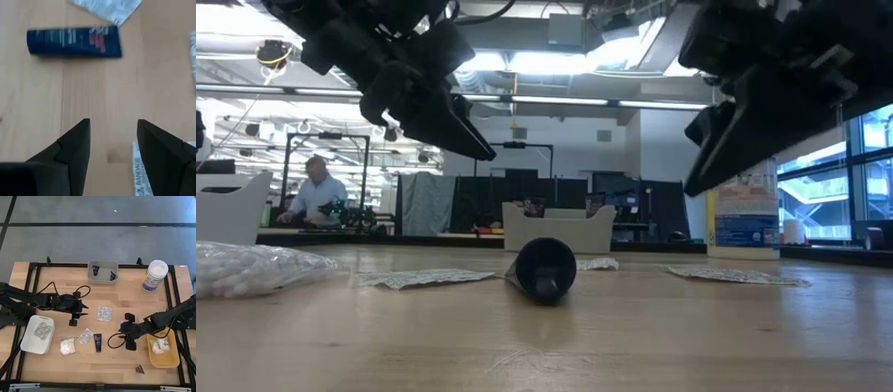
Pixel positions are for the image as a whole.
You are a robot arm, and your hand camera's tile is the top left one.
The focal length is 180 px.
How far does the dark tube at (74, 42) sit to either side of the jaws? (Unit: centimetres)

3.8 cm to the left

how far ahead of the gripper tips is the dark tube at (74, 42) along its axis
(Unit: centimetres)

10.4 cm

For the tool to point directly at the dark tube at (74, 42), does it move up or down in the camera picture?

up

